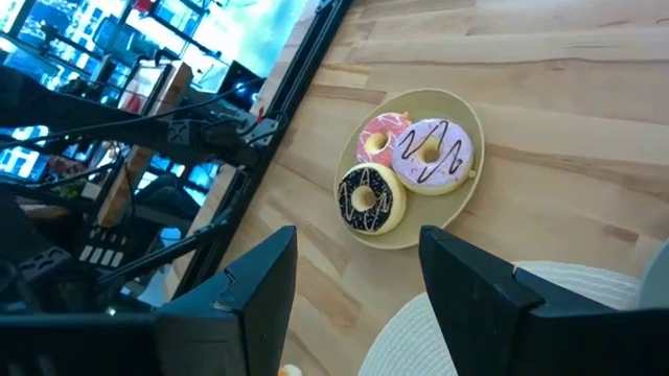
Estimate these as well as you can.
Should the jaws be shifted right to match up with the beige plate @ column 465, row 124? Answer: Yep
